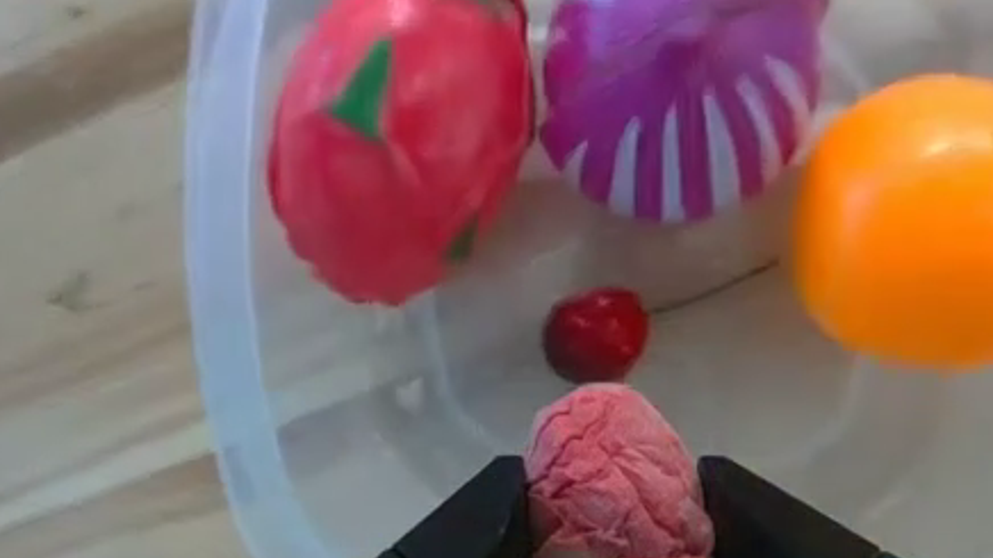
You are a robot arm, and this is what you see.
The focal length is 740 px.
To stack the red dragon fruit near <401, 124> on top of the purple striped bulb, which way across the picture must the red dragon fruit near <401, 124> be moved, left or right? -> right
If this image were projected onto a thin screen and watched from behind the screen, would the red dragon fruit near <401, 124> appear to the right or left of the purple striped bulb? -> right
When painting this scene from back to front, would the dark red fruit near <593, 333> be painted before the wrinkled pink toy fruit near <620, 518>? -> yes
